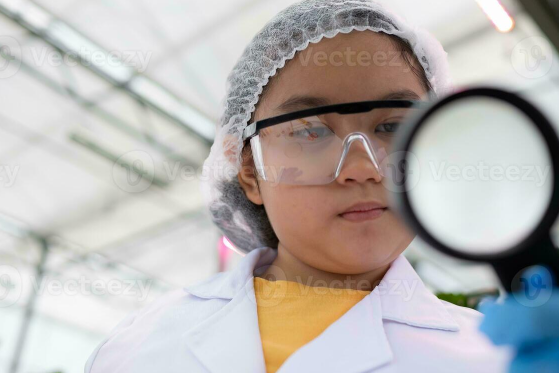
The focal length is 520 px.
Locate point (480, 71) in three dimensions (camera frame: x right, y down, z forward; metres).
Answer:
(2.32, -1.32, 5.92)

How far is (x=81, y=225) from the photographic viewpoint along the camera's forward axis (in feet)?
33.7

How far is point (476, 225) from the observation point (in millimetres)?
576

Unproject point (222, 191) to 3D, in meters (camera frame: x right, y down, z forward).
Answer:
(-0.17, 0.01, 1.53)

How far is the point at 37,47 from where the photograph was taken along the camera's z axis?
6.16 metres

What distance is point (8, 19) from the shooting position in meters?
5.88

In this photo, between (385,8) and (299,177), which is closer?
(299,177)

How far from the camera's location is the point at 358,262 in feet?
3.46

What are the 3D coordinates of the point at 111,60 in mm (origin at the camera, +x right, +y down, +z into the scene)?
(-1974, -1482, 6207)

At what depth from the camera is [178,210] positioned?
950cm

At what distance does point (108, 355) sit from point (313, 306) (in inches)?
18.2

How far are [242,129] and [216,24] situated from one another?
14.4 ft

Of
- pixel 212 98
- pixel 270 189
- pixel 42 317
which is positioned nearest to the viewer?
pixel 270 189

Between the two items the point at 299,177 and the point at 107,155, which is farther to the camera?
the point at 107,155

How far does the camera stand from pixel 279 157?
3.74ft

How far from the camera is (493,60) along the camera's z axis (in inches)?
225

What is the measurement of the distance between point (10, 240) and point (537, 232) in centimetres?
1221

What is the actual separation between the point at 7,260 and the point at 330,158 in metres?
12.9

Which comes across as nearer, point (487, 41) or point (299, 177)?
point (299, 177)

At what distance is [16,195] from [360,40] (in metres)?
9.78

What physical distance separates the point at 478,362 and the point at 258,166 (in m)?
0.63

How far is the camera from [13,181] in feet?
29.4

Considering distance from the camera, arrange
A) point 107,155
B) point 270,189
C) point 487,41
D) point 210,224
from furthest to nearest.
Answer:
point 210,224, point 107,155, point 487,41, point 270,189
